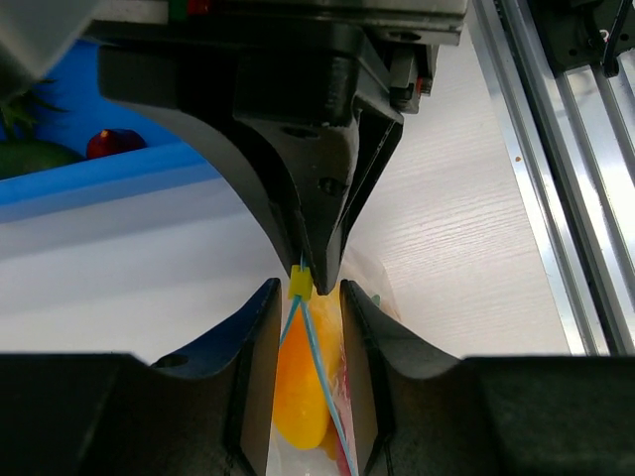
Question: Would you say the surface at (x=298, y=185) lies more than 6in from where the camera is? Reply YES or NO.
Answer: NO

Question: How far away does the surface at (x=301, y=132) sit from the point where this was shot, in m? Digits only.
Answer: 0.082

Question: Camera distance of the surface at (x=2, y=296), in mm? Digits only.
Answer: 389

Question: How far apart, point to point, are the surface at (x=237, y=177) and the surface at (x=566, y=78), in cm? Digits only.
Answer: 33.7

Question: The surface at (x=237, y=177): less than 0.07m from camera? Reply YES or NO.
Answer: NO

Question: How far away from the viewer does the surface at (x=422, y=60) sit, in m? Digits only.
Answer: 0.124

